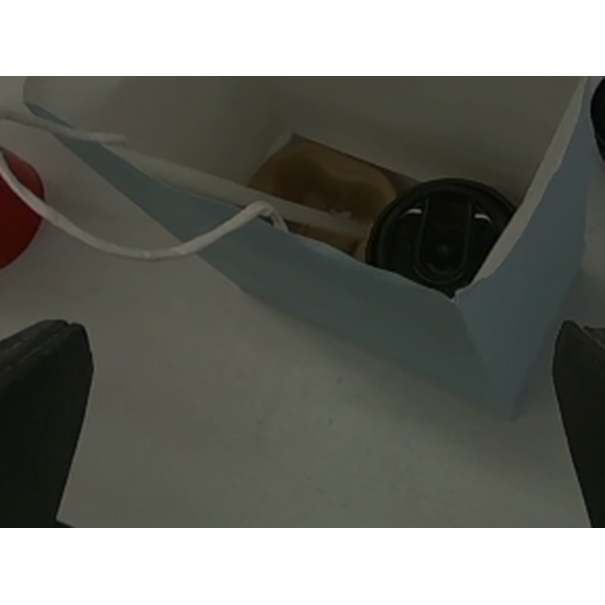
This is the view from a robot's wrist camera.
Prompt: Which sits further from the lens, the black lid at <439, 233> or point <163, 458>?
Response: Point <163, 458>

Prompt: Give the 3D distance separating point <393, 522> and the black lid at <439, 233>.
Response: Approx. 194 mm

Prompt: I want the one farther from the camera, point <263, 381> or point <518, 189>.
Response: Point <263, 381>

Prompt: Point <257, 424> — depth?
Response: Approx. 566 mm

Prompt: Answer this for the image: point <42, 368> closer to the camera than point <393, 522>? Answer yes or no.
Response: Yes

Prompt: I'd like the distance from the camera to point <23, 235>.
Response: Approx. 651 mm

